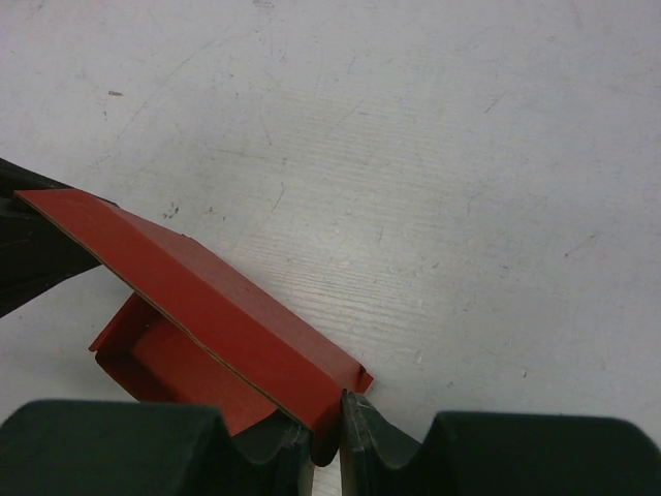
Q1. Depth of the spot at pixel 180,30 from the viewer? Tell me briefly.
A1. Roughly 12.0in.

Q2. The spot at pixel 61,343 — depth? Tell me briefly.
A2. Depth: 9.8in.

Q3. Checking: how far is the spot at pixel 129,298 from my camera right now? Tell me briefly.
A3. Roughly 8.9in.

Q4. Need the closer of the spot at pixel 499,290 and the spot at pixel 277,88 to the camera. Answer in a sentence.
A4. Pretty sure it's the spot at pixel 499,290.

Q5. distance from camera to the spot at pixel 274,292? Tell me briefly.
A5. Roughly 9.3in.

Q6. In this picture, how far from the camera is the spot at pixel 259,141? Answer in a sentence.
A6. The camera is 10.5in from the spot at pixel 259,141.

